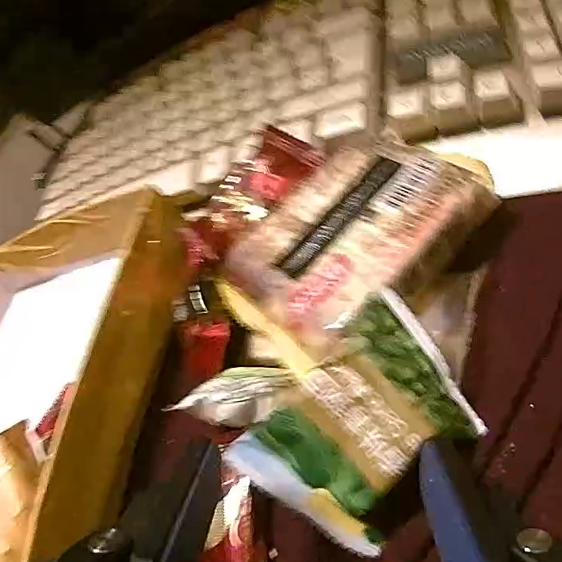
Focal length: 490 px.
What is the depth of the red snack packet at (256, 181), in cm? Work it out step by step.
Physical span: about 6.9 cm
Edge pixels: (187, 248), (299, 140)
Span in the image = sqrt((299 - 187)^2 + (248 - 140)^2) = 156 px
Depth = focal length * physical span / span in the image = 490 * 6.9 / 156 = 21.7 cm
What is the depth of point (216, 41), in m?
0.28
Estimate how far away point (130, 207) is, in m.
0.23
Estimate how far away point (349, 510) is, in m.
0.13
